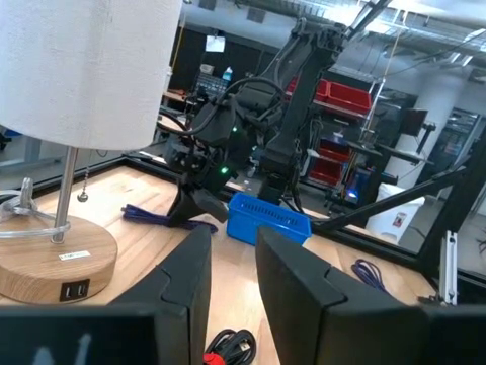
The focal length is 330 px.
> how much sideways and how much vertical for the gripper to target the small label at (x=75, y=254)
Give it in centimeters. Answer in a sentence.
Lining up the fingers on the small label at (x=75, y=254) means moving them 15.4 cm to the left and 14.0 cm down.
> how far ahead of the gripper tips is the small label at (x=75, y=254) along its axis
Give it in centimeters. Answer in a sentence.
The forward distance from the fingertips along the tool axis to the small label at (x=75, y=254) is 21.6 cm.
